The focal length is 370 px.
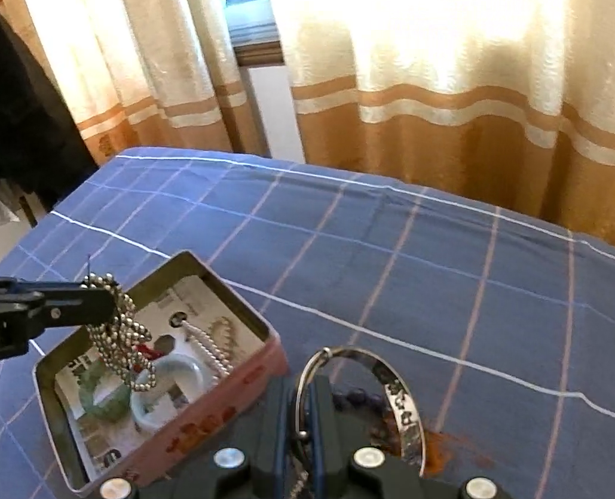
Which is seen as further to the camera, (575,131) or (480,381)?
(575,131)

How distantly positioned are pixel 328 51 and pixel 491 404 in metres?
0.700

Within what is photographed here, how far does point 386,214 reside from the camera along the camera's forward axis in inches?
15.19

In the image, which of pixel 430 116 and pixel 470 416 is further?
pixel 430 116

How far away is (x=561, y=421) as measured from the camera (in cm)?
19.9

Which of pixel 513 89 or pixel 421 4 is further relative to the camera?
pixel 513 89

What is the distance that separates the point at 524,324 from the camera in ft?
0.872

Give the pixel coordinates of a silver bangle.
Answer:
(400, 406)

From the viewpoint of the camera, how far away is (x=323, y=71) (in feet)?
2.322

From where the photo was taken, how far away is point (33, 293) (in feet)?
0.414

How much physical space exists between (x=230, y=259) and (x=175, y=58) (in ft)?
2.049

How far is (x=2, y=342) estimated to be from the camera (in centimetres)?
9.1

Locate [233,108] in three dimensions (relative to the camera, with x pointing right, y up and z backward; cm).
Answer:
(-18.6, 36.8, -88.4)

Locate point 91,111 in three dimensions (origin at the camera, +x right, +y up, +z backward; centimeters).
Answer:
(-70.2, 48.3, -100.4)

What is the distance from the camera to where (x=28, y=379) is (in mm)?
302

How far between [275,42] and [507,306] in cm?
77.9

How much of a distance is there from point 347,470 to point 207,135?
91.2cm

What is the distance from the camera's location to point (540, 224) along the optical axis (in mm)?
341
